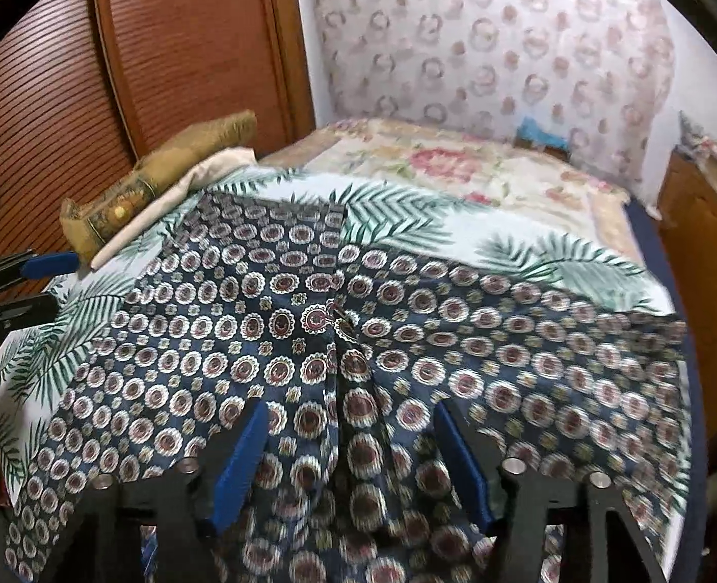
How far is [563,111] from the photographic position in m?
1.351

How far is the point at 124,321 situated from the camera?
0.582 ft

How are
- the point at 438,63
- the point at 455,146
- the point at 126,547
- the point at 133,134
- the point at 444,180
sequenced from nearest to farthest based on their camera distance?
1. the point at 126,547
2. the point at 133,134
3. the point at 444,180
4. the point at 455,146
5. the point at 438,63

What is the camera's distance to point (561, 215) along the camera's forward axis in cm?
78.3

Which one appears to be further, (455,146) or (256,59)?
(455,146)

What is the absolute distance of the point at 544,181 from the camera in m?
0.942

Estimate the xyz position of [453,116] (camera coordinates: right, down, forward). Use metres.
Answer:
(0.595, -1.115, 1.726)

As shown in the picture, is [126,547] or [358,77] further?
[358,77]

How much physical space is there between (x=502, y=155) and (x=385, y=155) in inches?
18.48

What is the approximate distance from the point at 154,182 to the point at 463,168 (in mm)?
942

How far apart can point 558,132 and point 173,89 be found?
6.266 feet

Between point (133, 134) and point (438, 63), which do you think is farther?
point (438, 63)

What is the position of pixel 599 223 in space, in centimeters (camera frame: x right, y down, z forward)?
(74.5, -23.6, 76.9)

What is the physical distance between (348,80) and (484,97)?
35.81 inches

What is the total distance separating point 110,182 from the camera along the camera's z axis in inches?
25.00

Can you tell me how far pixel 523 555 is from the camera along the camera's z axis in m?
0.038

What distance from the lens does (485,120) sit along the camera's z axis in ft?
5.398

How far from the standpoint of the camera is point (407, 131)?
1272 mm

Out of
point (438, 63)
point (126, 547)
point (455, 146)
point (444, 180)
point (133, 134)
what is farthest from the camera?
point (438, 63)

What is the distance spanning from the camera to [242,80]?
914 mm

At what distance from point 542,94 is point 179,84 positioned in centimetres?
179.6

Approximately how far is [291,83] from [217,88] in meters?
0.401

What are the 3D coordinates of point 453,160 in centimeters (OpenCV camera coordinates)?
(33.6, -46.9, 103.5)
